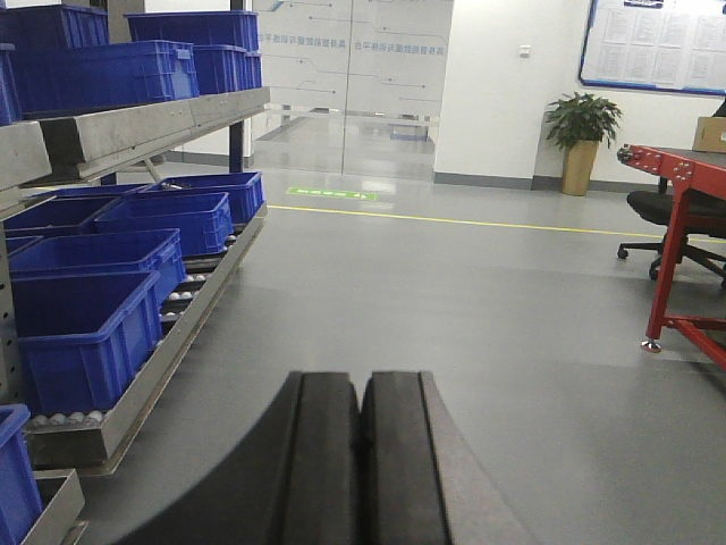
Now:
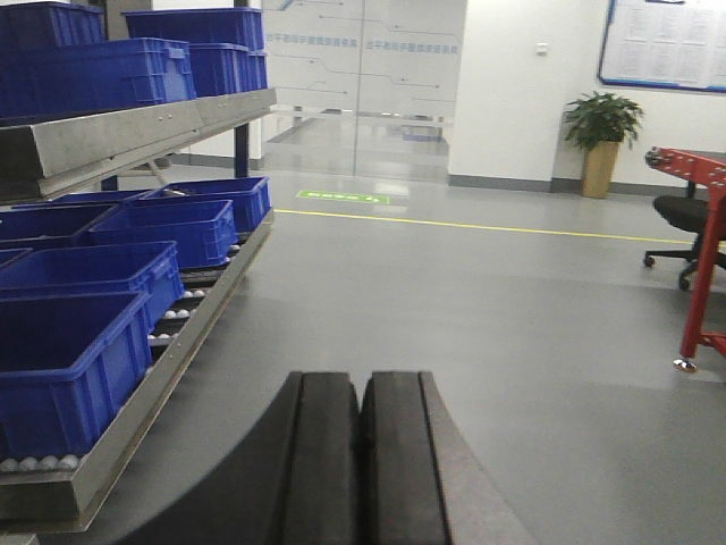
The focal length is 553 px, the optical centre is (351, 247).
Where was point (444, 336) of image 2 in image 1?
[428, 321]
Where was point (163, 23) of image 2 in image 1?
[164, 25]
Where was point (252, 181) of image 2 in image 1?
[246, 175]
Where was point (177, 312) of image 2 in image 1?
[181, 294]
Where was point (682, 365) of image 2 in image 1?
[648, 345]
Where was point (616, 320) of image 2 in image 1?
[590, 307]
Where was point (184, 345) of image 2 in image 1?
[189, 323]
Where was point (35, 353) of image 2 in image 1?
[54, 328]
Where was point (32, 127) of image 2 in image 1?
[75, 118]
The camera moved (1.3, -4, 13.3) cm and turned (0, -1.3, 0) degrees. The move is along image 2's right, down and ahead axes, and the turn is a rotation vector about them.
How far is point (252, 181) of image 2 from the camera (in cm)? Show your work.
Same point in image 1: (246, 175)
Lens distortion: small
With the camera's turn undone = (246, 175) rotated by (0, 1.3, 0) degrees = (259, 175)
Disparity in x = 259 - 252 = 7 px, too small to triangulate
Depth ≈ 253.0 cm
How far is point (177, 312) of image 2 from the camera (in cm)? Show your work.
Same point in image 1: (181, 294)
Lens distortion: small
With the camera's turn undone = (181, 294) rotated by (0, 1.3, 0) degrees = (195, 294)
Disparity in x = 195 - 177 = 18 px
Pixels from centre = 195 - 351 = -156 px
Depth = (focal length * move right - pixels from centre * move ahead) / disparity = (553 * 1.3 - (-156) * 13.3) / 18 = (718.9 - (-2074.8)) / 18 = 2793.7 / 18 = 155.2 cm
